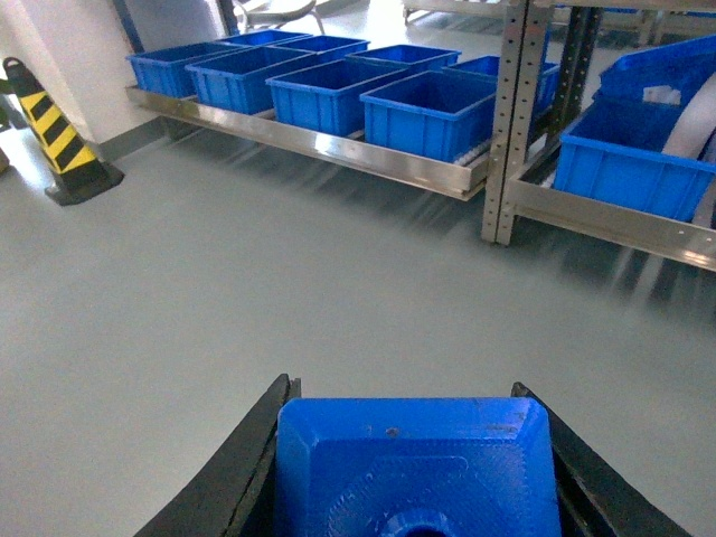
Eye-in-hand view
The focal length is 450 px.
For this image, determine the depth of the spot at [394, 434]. approximately 0.07 meters
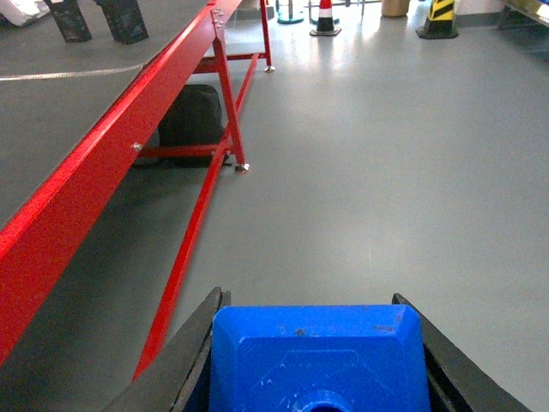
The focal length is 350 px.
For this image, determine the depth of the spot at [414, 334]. approximately 0.07 meters
